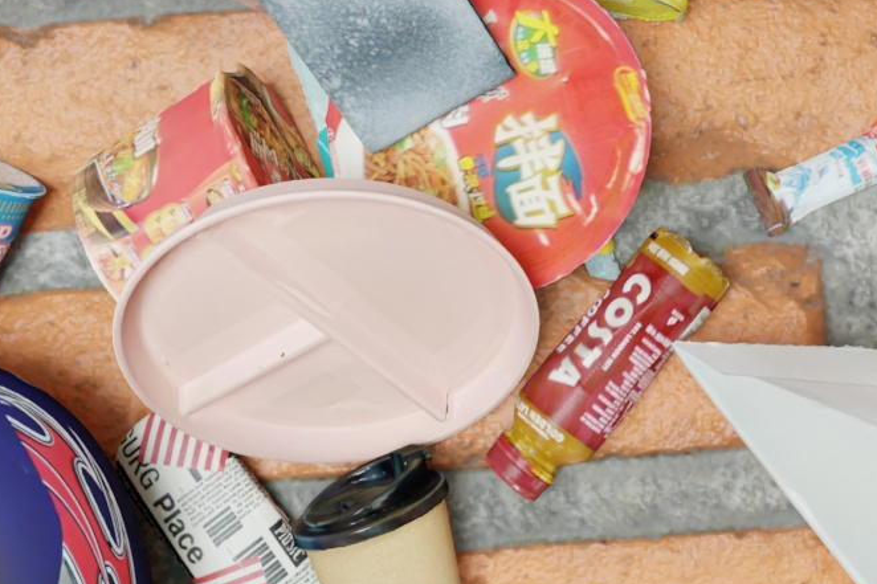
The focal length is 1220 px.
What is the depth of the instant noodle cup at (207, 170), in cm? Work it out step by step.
Endpoints: (80, 242), (290, 119)
Real size ≈ 14.1 cm
Size in pixels = √((290 − 80)² + (242 − 119)²) = 243 px
Distance from the camera = focal length × real size ÷ size in pixels = 1220 × 14.1 ÷ 243 = 70.8 cm
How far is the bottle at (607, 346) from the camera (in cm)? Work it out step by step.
Endpoints: (697, 253), (505, 482)
Real size ≈ 17.7 cm
Size in pixels = √((697 − 505)² + (482 − 253)²) = 299 px
Distance from the camera = focal length × real size ÷ size in pixels = 1220 × 17.7 ÷ 299 = 72.2 cm
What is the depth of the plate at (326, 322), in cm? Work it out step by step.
Endpoints: (113, 322), (538, 322)
Real size ≈ 23.4 cm
Size in pixels = 538 − 113 = 425 px
Distance from the camera = focal length × real size ÷ size in pixels = 1220 × 23.4 ÷ 425 = 67.2 cm
